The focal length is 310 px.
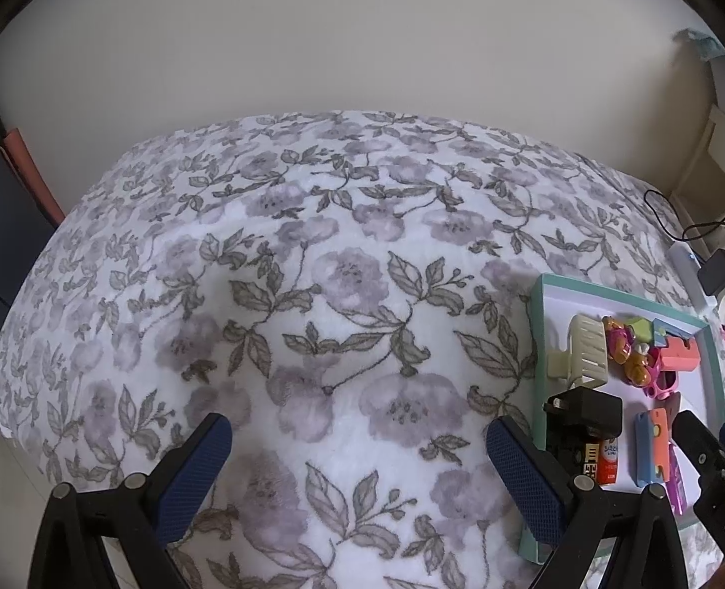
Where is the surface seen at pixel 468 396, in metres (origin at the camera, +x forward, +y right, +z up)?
(0.210, 0.079, -0.074)

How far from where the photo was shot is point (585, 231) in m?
0.302

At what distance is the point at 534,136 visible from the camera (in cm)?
44.5

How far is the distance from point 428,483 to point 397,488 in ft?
0.071

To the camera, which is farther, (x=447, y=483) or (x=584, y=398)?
(x=447, y=483)

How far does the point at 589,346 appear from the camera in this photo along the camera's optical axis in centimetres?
17.5

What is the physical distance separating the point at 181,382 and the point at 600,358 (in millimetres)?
332

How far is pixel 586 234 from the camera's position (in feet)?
0.983

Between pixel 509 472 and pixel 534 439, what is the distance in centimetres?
12.6

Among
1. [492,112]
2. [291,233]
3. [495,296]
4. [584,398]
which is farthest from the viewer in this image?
[492,112]

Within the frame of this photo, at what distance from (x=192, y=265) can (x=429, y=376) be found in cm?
26.3

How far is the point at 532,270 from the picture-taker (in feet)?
0.894

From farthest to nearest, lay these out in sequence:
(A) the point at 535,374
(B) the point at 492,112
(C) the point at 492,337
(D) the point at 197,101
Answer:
1. (D) the point at 197,101
2. (B) the point at 492,112
3. (C) the point at 492,337
4. (A) the point at 535,374

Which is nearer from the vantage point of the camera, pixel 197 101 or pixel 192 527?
pixel 192 527

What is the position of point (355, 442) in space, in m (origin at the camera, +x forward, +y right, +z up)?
(0.196, -0.005, -0.102)

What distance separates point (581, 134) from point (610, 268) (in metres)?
0.328

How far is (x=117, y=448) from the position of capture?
186 mm

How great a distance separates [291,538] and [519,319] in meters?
0.250

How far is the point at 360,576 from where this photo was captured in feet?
0.453

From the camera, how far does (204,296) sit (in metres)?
0.272

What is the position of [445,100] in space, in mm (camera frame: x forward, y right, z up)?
(446, 143, 341)

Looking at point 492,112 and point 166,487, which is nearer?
point 166,487

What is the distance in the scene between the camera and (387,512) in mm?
166
